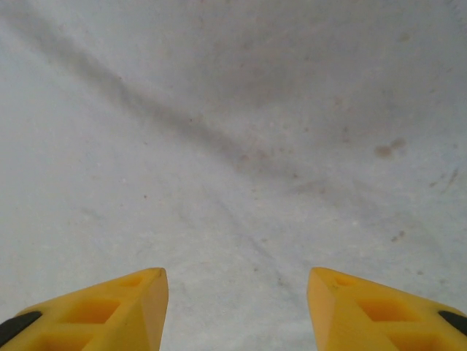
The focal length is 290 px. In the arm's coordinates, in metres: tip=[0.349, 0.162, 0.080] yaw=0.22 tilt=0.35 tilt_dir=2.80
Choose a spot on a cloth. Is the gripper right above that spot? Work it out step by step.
Cloth: at (237, 145)
Going straight down, the gripper lands at: (272, 208)
Error right in the image ≈ -0.020 m
Error up in the image ≈ 0.032 m
Image right, in the arm's axes = (cos(yaw), sin(yaw)) = (cos(0.22), sin(0.22)) = (0.976, 0.218)
Image up, in the arm's axes = (-sin(yaw), cos(yaw)) = (-0.218, 0.976)
Move = error right × image right + error up × image up = -0.020 × (0.976, 0.218) + 0.032 × (-0.218, 0.976) = (-0.026, 0.027) m
Target = tip + move = (0.349, 0.162) + (-0.026, 0.027) = (0.323, 0.189) m
Length of the move = √((-0.026)² + 0.027²) = 0.037 m
Lined up (within 0.02 m)? 0.037 ≥ 0.02, so no
